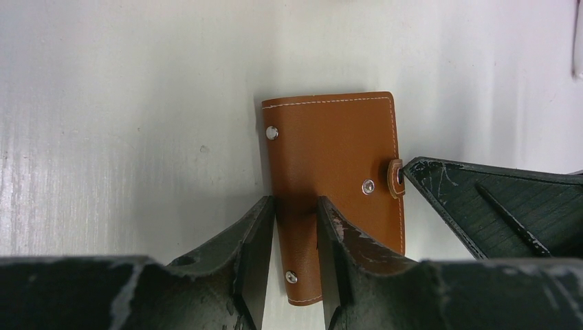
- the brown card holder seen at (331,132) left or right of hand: right
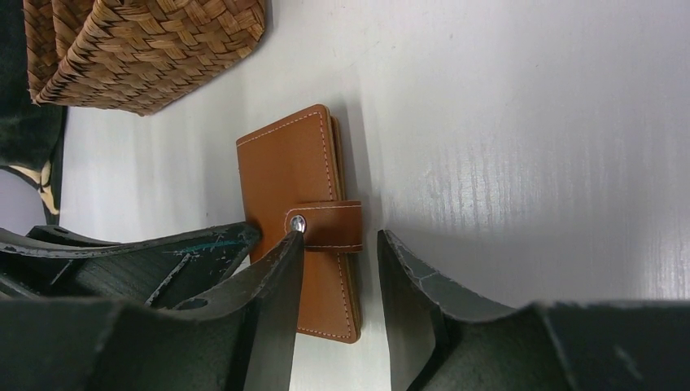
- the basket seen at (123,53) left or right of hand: left
